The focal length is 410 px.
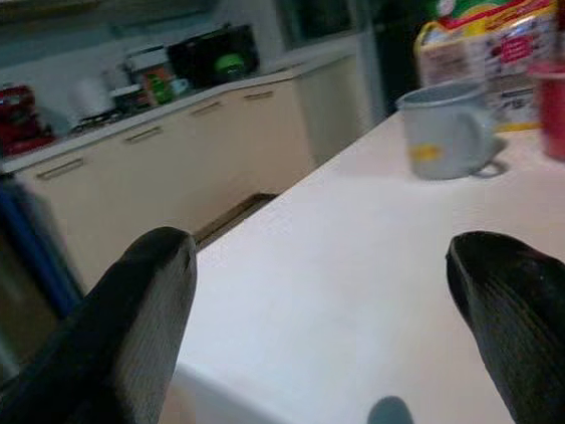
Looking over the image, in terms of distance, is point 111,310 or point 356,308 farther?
point 356,308

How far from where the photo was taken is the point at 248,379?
0.233 metres

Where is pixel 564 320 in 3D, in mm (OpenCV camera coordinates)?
(43, 17, 62)

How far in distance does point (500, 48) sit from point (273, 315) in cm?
37.4

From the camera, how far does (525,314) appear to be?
68 mm

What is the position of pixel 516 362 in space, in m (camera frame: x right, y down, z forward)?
(0.042, 0.027, 0.072)

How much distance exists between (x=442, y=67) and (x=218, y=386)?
0.422 meters

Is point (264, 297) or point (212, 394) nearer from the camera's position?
point (212, 394)

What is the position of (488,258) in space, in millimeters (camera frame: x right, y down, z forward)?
(42, 10, 82)

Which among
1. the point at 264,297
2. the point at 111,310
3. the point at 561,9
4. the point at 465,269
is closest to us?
the point at 111,310

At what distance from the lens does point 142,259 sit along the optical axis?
7.9 cm

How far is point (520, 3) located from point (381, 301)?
383 millimetres

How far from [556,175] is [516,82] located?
144 mm

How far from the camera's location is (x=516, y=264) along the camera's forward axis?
0.075 metres

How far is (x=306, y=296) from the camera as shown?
286mm

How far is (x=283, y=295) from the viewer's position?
296 millimetres

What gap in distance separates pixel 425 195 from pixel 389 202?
0.033 meters

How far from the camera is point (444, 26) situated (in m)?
0.483

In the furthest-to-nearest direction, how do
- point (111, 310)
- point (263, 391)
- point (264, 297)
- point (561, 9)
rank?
point (561, 9), point (264, 297), point (263, 391), point (111, 310)

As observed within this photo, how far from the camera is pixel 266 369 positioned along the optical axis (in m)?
0.234

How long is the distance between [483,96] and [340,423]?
1.012ft

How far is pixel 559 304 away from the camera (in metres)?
0.064

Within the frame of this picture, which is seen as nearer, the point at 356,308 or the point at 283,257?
the point at 356,308
